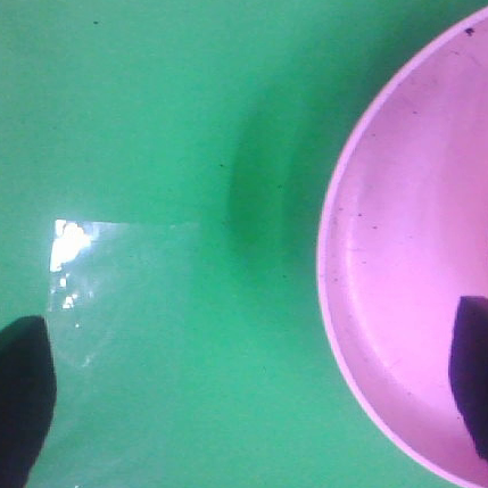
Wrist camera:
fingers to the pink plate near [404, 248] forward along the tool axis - 11.1 centimetres
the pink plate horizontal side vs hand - Right
